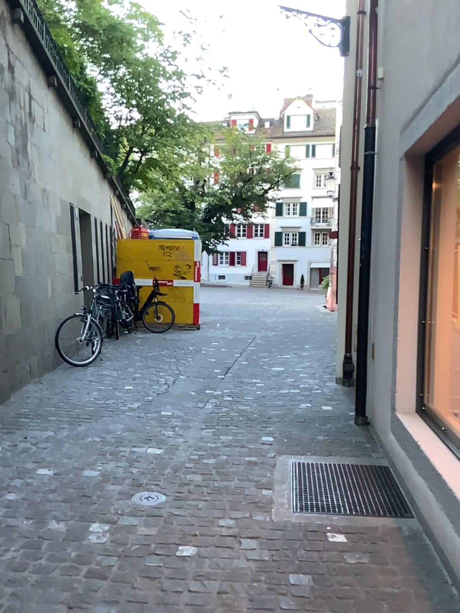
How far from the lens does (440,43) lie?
294cm

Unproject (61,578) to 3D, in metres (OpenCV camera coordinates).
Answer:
(-0.70, 1.13, 2.59)

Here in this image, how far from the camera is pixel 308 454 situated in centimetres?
440

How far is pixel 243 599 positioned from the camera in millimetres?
2459

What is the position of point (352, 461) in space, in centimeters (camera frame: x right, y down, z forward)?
(84, 107, 430)

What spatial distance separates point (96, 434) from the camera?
477cm

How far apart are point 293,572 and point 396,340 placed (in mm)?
1944

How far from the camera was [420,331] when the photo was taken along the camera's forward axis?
413cm

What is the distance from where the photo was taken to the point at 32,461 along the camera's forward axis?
405 centimetres

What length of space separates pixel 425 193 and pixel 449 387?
1355 mm

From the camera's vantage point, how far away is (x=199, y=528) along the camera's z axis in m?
3.13

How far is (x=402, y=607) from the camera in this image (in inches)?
93.7

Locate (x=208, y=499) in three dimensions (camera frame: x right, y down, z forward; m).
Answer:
(-0.12, 1.09, 3.53)

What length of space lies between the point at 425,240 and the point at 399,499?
163cm

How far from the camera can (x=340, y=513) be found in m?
3.33
